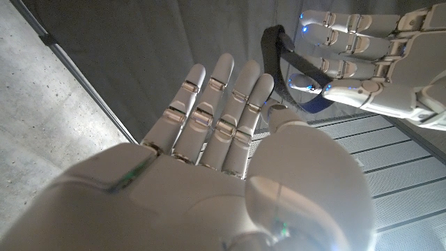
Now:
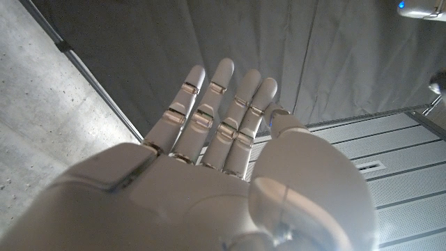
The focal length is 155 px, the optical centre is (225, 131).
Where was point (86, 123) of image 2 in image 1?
[72, 119]
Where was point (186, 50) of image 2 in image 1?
[176, 48]
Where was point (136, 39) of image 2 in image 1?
[126, 35]
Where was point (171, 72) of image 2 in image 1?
[161, 69]
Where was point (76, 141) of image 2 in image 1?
[60, 137]
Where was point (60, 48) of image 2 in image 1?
[45, 41]
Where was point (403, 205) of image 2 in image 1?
[378, 199]
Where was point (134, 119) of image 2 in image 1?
[122, 116]
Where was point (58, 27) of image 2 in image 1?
[43, 19]
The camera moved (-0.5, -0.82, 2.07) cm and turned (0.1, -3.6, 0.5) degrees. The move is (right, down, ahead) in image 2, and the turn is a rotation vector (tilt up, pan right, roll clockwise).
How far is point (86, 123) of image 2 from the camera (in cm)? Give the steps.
Match in image 1: (72, 119)
Lens distortion: small
With the camera's turn undone = (72, 119) rotated by (-0.1, 3.6, -0.5) degrees = (90, 121)
Parallax in x = 90 - 86 = 4 px, too small to triangulate
Estimated depth ~ 60.4 cm
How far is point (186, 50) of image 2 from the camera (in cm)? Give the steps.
Match in image 1: (176, 48)
Lens distortion: small, but non-square pixels can throw off triangulation
Estimated depth ~ 51.6 cm
